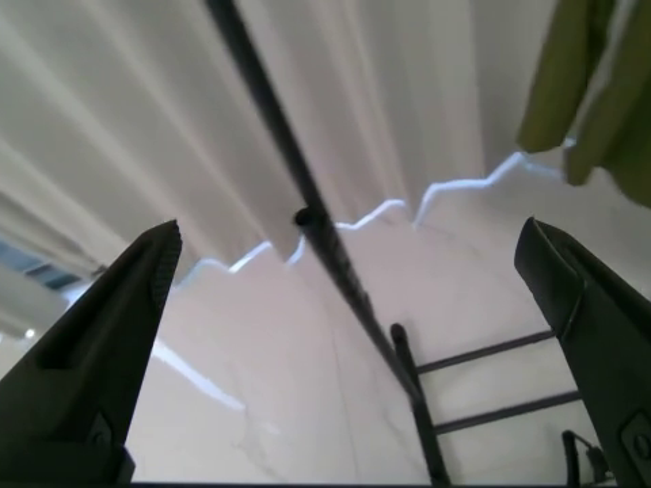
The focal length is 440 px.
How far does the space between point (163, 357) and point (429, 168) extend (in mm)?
972

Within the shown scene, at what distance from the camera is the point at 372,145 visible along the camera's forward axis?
3.873ft

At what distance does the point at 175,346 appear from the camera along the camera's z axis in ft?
4.373

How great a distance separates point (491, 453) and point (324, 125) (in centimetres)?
83.9

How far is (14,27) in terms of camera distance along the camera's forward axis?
79.6cm

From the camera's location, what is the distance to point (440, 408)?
101.0 cm

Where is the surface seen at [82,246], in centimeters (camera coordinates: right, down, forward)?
(-77.7, 0.6, 137.9)

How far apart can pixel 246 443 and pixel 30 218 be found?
0.902 m

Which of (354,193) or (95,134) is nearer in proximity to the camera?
(95,134)

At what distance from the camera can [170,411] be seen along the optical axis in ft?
3.995

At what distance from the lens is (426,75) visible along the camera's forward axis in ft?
3.437

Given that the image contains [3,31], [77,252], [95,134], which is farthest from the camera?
[77,252]

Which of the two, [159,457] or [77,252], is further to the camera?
[77,252]

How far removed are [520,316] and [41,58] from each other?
1.187 m

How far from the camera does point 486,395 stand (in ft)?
3.274

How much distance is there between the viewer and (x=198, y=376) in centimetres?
125.4

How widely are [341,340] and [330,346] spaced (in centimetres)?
3.3

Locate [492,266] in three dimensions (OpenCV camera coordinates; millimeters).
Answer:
(439, 59, 1166)

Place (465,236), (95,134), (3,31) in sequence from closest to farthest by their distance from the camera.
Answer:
(3,31) → (95,134) → (465,236)

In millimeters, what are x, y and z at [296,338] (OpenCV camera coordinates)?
(-81, 263, 1228)

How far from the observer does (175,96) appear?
0.966m

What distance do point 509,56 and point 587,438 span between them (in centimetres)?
84.6

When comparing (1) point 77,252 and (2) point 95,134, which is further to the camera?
(1) point 77,252
